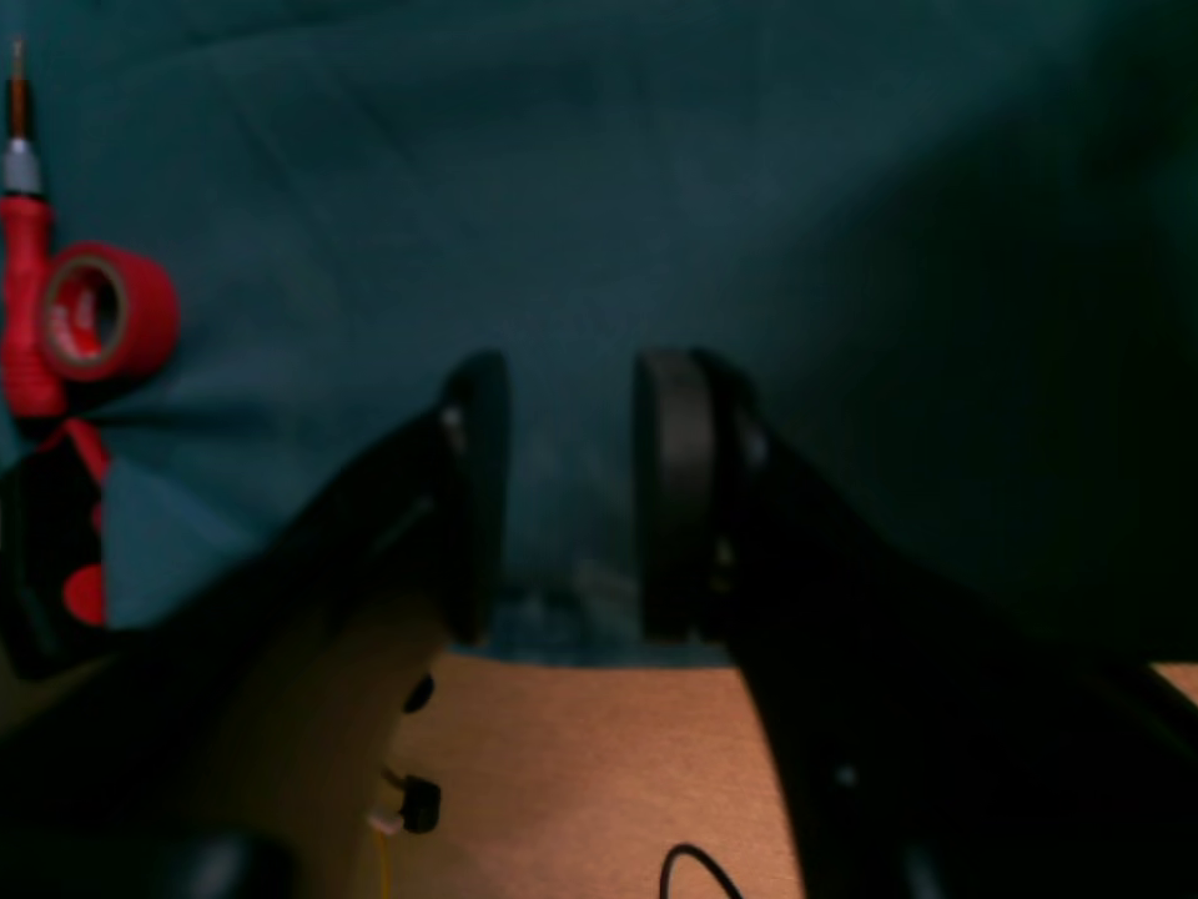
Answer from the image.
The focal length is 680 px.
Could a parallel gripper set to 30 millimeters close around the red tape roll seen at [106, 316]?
No.

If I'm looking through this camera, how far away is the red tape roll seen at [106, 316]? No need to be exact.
0.25 meters.

